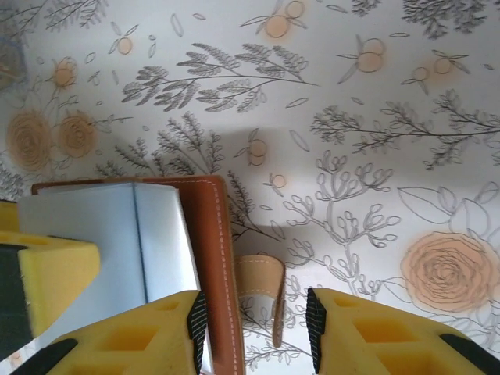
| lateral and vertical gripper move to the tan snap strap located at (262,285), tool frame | 0.4 cm to the right, 4.5 cm down |
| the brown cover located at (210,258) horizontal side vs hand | left |
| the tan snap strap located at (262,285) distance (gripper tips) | 7.2 cm |
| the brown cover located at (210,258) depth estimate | 13.6 cm |
